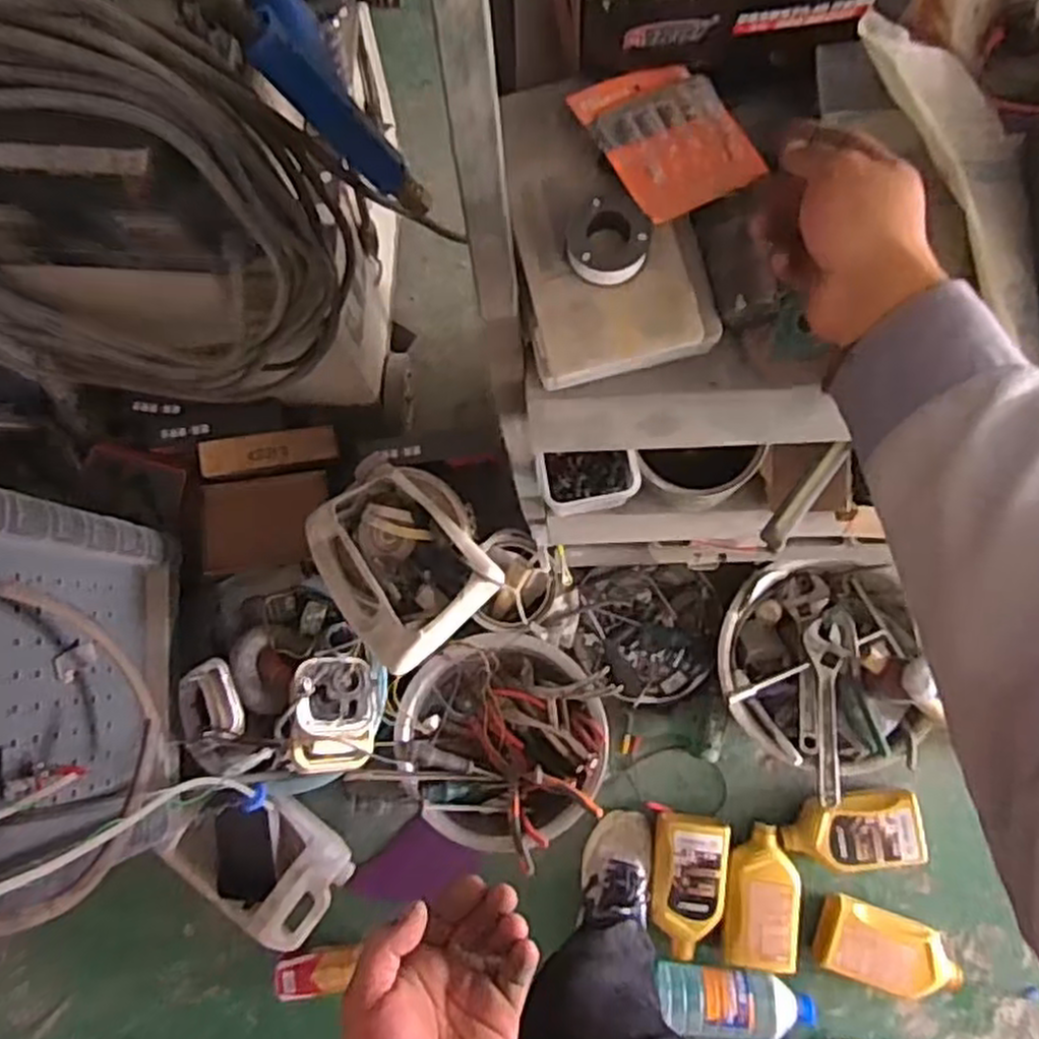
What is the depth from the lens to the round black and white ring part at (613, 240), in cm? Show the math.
Opposite edges: (608, 194), (608, 287)
Actual span across the line of sight ≈ 6.0 cm
Span in the image = 287 − 194 = 93 px
Focal length ≈ 770 px
Distance = focal length × actual span / span in the image = 770 × 6.0 / 93 = 49.7 cm
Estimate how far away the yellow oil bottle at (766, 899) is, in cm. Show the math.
Opposite edges: (767, 825), (759, 970)
Actual span across the line of sight ≈ 24.0 cm
Span in the image = √((767 − 759)² + (970 − 825)²) = 145 px
Distance = focal length × actual span / span in the image = 770 × 24.0 / 145 = 127.4 cm
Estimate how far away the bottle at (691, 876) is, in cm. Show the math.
Opposite edges: (696, 816), (682, 961)
Actual span across the line of sight ≈ 24.1 cm
Span in the image = √((696 − 682)² + (961 − 816)²) = 146 px
Distance = focal length × actual span / span in the image = 770 × 24.1 / 146 = 127.1 cm
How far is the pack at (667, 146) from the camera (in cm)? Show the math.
Opposite edges: (622, 75), (710, 203)
Actual span across the line of sight ≈ 10.2 cm
Span in the image = √((710 − 622)² + (203 − 75)²) = 155 px
Distance = focal length × actual span / span in the image = 770 × 10.2 / 155 = 50.7 cm
